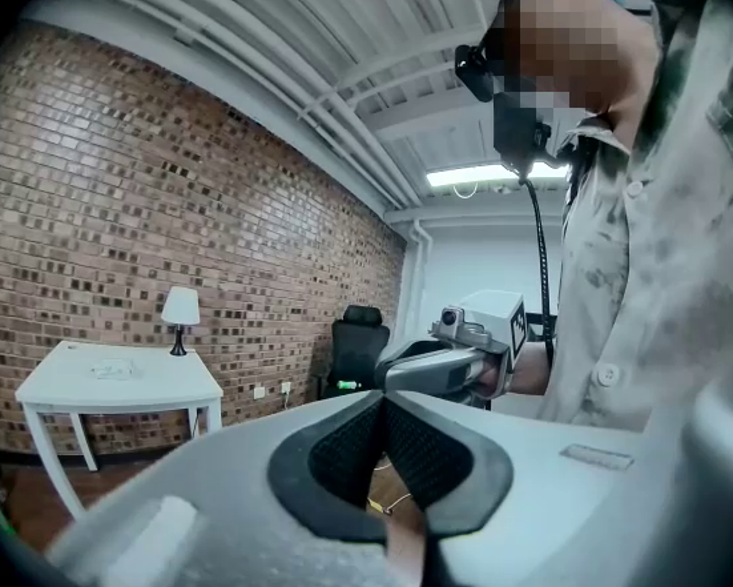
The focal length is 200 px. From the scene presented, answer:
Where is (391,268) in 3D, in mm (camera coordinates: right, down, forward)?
(375, -379, 2952)

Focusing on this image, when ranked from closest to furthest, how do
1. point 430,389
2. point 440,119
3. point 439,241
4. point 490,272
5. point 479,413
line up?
point 479,413 → point 430,389 → point 440,119 → point 490,272 → point 439,241

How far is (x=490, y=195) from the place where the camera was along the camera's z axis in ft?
6.727

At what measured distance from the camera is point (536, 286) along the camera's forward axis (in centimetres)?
208.1

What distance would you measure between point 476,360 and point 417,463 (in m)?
0.136

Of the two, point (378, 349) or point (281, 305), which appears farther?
point (378, 349)

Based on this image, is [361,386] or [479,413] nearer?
[479,413]

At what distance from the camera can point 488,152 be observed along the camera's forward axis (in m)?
1.663

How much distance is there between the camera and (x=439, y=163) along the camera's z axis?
80.44 inches

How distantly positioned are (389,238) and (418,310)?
1115mm

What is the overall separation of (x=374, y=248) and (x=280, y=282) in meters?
1.386

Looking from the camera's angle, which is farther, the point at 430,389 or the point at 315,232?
the point at 315,232

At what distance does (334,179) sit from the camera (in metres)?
1.837

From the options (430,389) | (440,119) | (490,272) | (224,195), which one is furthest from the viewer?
(490,272)

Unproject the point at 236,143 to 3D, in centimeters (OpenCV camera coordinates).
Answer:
(-88.8, -100.7, 104.1)

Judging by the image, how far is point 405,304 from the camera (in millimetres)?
3173

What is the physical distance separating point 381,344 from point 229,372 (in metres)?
1.202

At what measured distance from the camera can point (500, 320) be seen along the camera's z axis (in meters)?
0.186

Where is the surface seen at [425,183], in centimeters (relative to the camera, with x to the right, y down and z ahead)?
(79.1, -152.9, 249.5)

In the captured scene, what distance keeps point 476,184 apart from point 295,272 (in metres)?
2.345

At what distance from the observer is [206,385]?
2.155 ft

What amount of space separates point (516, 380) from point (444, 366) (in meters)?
0.171

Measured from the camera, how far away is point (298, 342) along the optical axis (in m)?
1.677
